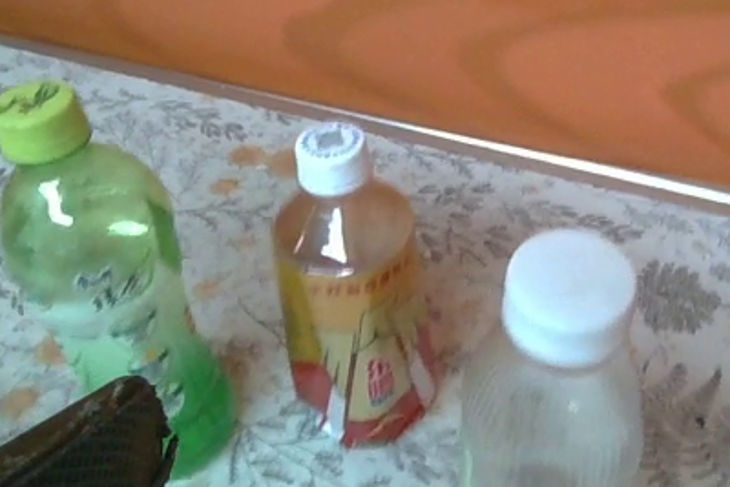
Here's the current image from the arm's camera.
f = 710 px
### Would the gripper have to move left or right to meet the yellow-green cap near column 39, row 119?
left

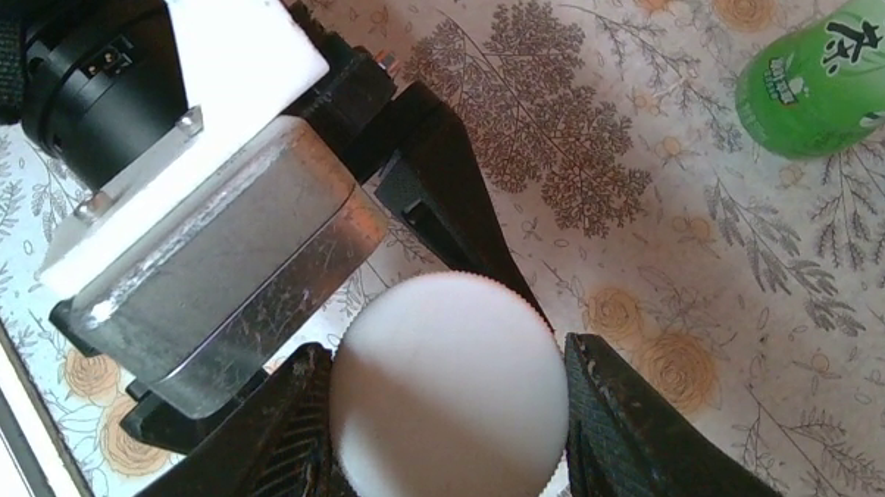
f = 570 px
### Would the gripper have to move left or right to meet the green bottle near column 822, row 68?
right

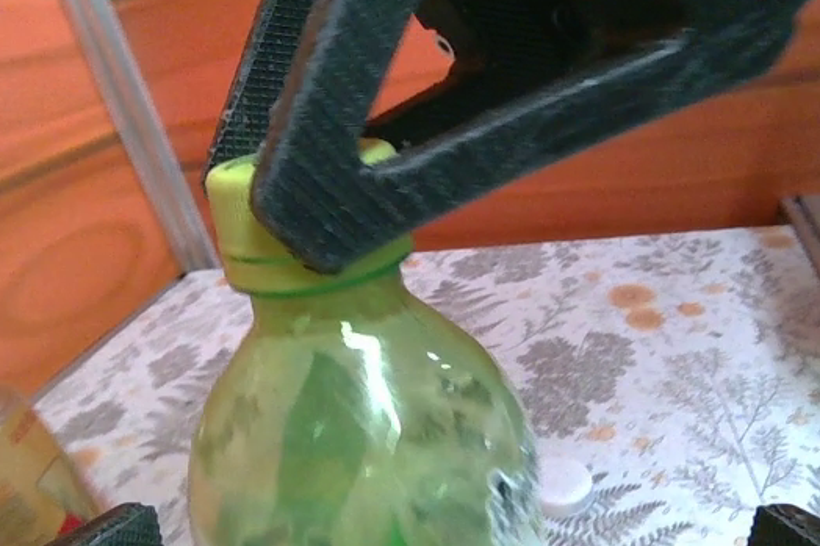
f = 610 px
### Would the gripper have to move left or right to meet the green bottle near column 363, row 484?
left

